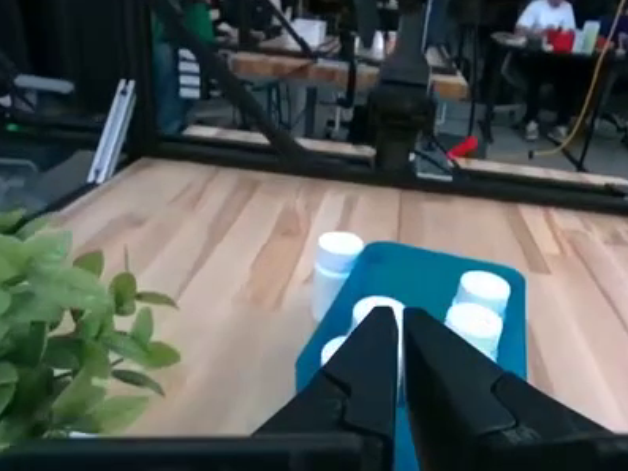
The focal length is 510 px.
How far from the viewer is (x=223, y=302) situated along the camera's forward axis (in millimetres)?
449

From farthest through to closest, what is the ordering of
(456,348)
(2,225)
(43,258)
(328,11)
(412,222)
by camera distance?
1. (412,222)
2. (328,11)
3. (2,225)
4. (43,258)
5. (456,348)

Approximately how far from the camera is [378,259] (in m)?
0.420

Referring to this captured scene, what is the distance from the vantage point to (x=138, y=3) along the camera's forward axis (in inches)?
26.57

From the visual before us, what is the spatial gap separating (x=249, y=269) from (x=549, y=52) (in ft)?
12.463

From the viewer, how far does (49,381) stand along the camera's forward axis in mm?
210

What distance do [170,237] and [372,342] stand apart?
0.493 meters

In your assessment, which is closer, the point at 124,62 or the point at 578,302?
the point at 578,302

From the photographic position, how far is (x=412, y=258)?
41.6 cm

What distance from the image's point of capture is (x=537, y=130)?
3976mm

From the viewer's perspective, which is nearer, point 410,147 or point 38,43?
point 410,147

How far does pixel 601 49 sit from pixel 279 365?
13.693 feet

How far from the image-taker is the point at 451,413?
0.066 metres

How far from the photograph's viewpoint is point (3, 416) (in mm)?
200

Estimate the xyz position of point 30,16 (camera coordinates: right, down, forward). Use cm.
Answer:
(-177.7, -138.3, 341.8)

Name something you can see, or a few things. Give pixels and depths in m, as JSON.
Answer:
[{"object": "basket", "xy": [505, 307], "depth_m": 0.356}]

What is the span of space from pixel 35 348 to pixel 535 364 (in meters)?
0.344

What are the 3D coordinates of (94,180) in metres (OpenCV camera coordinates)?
(-0.275, -0.068, 0.675)
